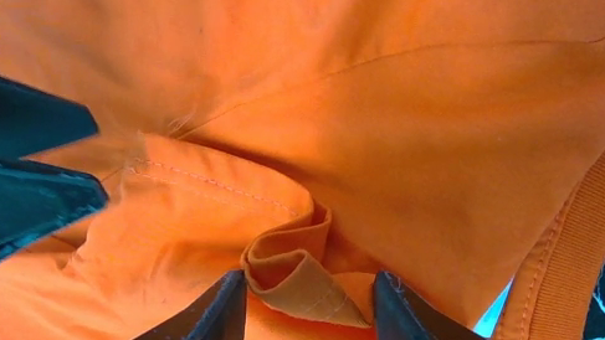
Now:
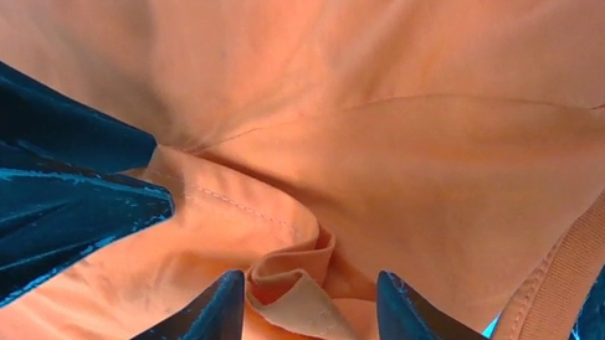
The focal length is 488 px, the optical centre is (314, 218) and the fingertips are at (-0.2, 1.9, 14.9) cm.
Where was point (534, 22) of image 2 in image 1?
out of view
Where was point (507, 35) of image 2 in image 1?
out of view
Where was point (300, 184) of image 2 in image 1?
[290, 159]
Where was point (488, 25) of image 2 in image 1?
out of view
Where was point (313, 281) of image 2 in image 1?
[314, 261]
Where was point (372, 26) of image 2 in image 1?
out of view
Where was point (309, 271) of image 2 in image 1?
[309, 250]
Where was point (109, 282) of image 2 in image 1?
[108, 278]
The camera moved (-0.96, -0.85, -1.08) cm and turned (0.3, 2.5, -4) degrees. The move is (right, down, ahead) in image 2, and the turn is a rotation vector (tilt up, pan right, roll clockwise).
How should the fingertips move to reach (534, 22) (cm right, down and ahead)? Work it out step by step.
Match in image 1: out of view, so can't triangulate
Depth by eye ≈ 13.6 cm
Right of the camera = (x - centre x) * depth / focal length = (534 - 314) * 13.6 / 488 = 6.1 cm
Down from the camera = (y - centre y) * depth / focal length = (22 - 218) * 13.6 / 488 = -5.5 cm
From the fingertips = (right, down, depth) - fingertips = (6.1, -5.5, 13.6) - (-0.2, 1.9, 14.9) = (6.3, -7.4, -1.3) cm
Between the fingers? no
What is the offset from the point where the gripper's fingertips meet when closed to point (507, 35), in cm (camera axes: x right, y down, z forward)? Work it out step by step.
Match in image 1: out of view, so can't triangulate
Depth by eye ≈ 14.1 cm
Right of the camera = (x - centre x) * depth / focal length = (507 - 314) * 14.1 / 488 = 5.6 cm
Down from the camera = (y - centre y) * depth / focal length = (35 - 218) * 14.1 / 488 = -5.3 cm
From the fingertips = (right, down, depth) - fingertips = (5.6, -5.3, 14.1) - (-0.2, 1.9, 14.9) = (5.8, -7.2, -0.8) cm
Between the fingers? no
